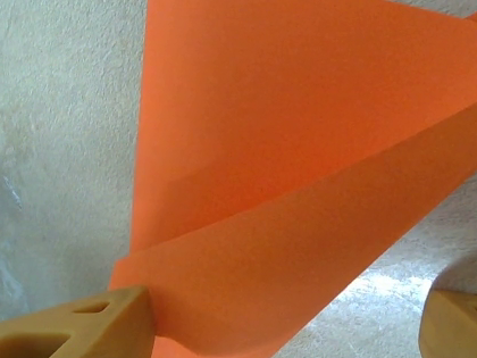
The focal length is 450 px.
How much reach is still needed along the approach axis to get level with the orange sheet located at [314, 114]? 10 millimeters
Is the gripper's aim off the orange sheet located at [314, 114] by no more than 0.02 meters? No
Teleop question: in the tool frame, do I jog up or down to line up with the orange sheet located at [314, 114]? Up
